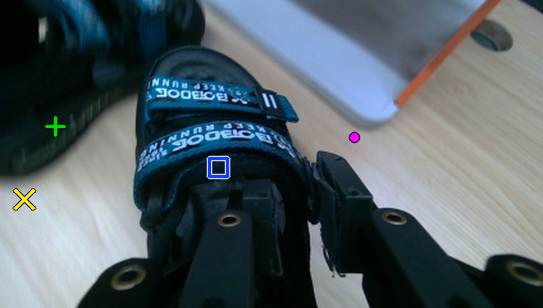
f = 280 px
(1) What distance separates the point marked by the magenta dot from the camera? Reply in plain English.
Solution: Depth: 22.2 cm.
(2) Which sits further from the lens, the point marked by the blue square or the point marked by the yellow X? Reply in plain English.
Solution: The farther one is the point marked by the yellow X.
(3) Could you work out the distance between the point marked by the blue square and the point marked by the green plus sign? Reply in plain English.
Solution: roughly 14.7 cm
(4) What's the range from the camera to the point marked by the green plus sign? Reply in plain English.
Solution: Roughly 17.5 cm from the viewpoint.
